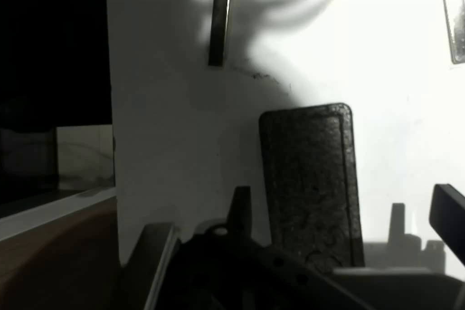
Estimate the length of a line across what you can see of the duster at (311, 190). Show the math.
Physical size ≈ 5.2 cm
Edge pixels: (266, 194), (357, 186)
Size in pixels = √((357 − 266)² + (194 − 186)²) = 91 px
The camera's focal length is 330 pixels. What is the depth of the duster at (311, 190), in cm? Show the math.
Depth = focal length × physical size / size in pixels = 330 × 5.2 / 91 = 18.9 cm
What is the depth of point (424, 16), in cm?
19.0
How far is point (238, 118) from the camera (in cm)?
20.8
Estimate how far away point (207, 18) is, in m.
0.206
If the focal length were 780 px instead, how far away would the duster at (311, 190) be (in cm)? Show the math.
Depth = focal length × physical size / size in pixels = 780 × 5.2 / 91 = 44.6 cm
